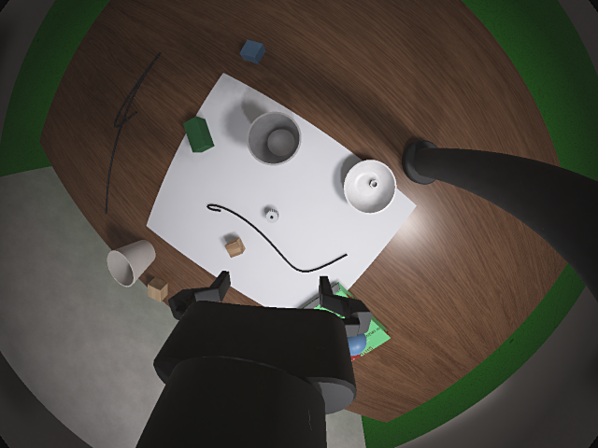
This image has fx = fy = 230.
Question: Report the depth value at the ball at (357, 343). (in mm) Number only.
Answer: 434

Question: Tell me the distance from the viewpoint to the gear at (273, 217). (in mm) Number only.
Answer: 443

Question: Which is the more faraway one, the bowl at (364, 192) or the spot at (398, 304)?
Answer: spot at (398, 304)

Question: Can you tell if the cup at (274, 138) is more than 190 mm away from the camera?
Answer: Yes

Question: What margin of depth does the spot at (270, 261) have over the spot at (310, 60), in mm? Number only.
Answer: 122

